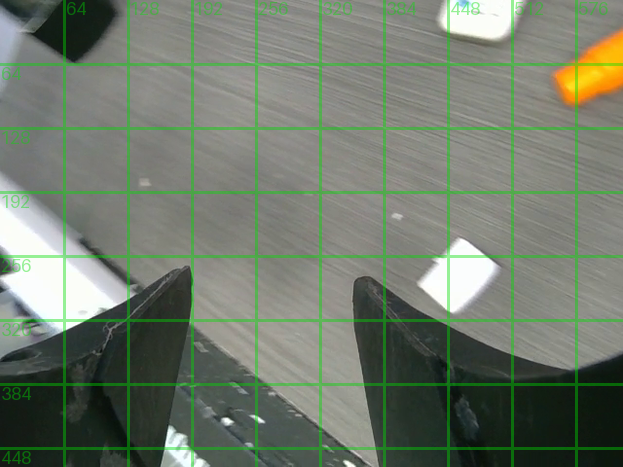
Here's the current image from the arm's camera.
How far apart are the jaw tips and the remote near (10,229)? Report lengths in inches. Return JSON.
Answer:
{"answer_in": 4.9}
